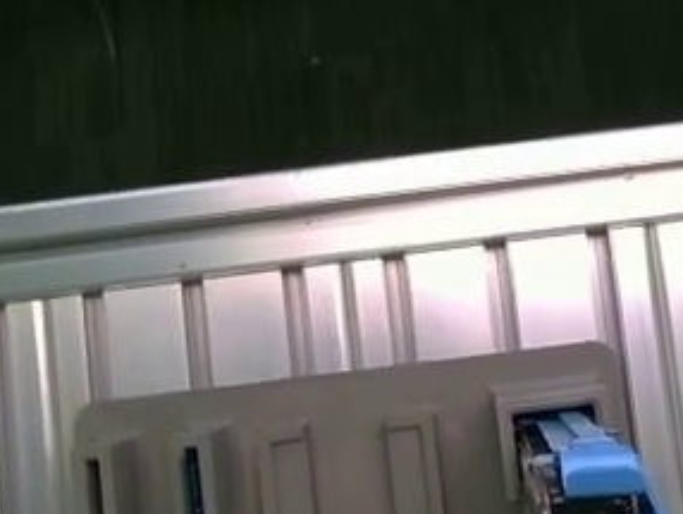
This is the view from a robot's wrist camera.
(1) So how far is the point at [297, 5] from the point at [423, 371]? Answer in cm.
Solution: 88.3 cm
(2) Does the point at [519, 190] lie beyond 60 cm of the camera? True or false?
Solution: False
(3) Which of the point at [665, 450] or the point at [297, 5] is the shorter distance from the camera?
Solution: The point at [665, 450]
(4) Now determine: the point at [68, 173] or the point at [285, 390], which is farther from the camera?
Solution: The point at [68, 173]
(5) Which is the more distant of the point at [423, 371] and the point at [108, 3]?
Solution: The point at [108, 3]
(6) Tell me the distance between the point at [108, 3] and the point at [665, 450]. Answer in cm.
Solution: 101.8 cm
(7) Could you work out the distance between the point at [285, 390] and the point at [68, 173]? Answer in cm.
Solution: 90.6 cm
